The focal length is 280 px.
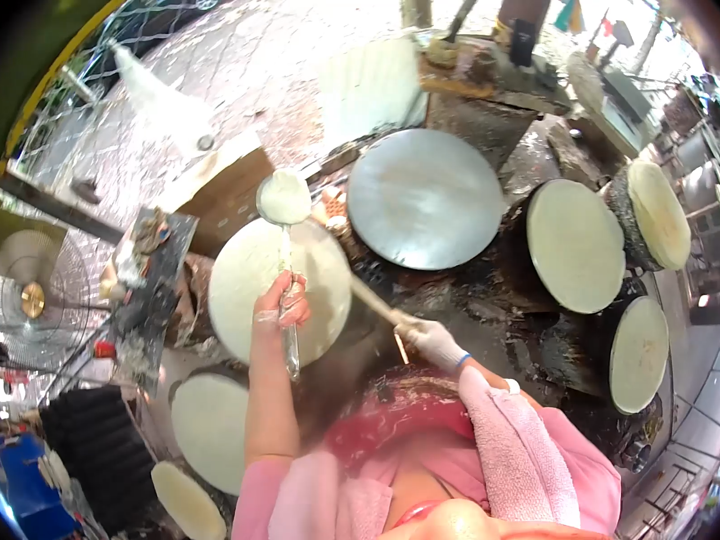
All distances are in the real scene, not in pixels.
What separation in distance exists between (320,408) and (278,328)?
3.469ft

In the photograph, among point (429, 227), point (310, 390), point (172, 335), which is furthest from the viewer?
point (310, 390)

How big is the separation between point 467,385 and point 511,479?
6.74 inches

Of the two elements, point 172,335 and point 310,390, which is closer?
point 172,335

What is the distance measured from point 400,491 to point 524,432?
0.14m

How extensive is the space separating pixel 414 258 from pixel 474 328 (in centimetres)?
88.1

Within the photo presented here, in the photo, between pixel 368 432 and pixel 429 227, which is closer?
pixel 368 432

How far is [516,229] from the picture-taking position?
0.69 meters

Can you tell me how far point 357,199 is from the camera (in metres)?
0.68

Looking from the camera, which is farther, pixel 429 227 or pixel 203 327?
pixel 203 327

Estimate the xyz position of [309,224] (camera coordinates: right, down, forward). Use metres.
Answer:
(-0.126, -0.114, 0.680)

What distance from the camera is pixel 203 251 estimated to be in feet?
5.11

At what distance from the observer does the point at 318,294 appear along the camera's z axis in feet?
2.06

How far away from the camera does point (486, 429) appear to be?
23.1cm

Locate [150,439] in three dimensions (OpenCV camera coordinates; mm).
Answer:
(-1668, 1298, 1394)

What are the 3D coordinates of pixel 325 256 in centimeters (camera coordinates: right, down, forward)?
(-7.9, -3.2, 62.9)

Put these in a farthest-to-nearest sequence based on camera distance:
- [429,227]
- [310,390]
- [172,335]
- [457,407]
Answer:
[310,390] → [172,335] → [429,227] → [457,407]

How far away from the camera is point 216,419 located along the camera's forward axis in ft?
1.80

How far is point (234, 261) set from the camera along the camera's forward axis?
675mm

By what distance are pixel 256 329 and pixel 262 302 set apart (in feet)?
0.12

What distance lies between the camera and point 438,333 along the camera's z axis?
0.51 m

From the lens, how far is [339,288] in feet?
2.04

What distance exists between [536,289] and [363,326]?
80.9cm
